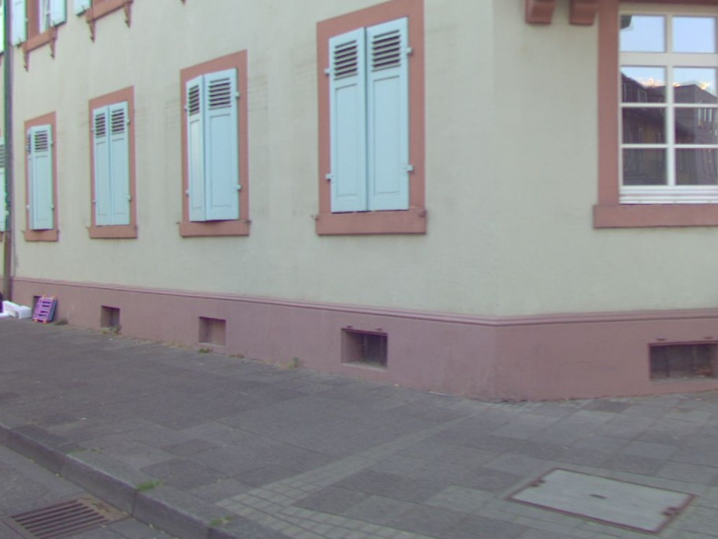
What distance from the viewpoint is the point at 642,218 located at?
5630 millimetres

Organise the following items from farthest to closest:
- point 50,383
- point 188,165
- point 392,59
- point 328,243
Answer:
point 50,383, point 188,165, point 328,243, point 392,59

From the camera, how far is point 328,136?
717 cm

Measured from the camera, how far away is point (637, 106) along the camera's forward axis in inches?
229

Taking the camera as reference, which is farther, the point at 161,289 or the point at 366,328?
the point at 161,289

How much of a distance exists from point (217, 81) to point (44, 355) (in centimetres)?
391

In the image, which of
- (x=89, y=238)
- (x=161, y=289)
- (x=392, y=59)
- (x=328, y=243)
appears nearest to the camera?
(x=392, y=59)

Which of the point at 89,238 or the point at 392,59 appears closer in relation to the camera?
the point at 392,59

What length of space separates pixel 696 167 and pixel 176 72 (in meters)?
6.11

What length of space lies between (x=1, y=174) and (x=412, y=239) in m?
10.3

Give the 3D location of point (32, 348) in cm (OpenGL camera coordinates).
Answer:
(-413, -96, -1023)

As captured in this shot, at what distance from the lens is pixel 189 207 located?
29.7ft

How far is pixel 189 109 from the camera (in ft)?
29.3

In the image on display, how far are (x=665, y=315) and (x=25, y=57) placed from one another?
11.4 meters

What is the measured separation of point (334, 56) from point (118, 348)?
4.96m

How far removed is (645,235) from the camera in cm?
567

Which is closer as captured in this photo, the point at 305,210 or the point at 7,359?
the point at 305,210

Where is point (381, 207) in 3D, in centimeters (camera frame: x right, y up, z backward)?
(21, 53, -659)

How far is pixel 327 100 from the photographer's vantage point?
281 inches

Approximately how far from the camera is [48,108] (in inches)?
487

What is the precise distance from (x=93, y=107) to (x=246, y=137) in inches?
154

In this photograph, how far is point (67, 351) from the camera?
9856mm

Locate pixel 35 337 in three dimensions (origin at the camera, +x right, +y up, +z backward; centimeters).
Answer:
(-443, -90, -1107)
